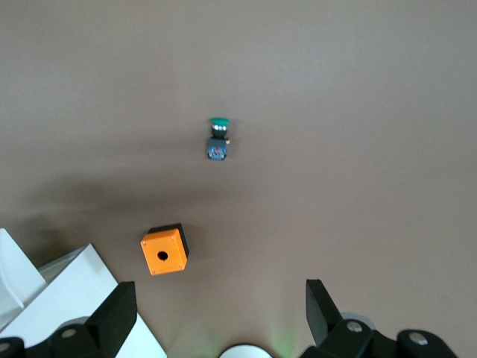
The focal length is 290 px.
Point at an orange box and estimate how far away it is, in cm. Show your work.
Pixel: (165, 244)
Edge pixels: (161, 227), (169, 272)
Size in pixels = sqrt((169 - 161)^2 + (272 - 227)^2) = 46 px
Physical size: about 9.5 cm
Depth = focal length * physical size / size in pixels = 290 * 9.5 / 46 = 59.9 cm
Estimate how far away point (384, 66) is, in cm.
53.5
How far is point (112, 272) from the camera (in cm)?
66.4
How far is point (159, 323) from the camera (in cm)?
70.4
